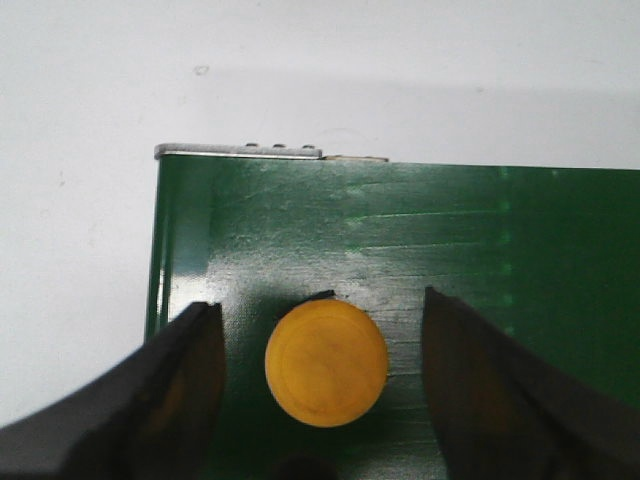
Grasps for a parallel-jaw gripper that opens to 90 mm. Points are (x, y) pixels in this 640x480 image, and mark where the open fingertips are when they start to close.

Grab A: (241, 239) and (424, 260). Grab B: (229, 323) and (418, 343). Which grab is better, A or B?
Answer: B

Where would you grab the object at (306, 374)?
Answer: [[250, 397], [391, 310]]

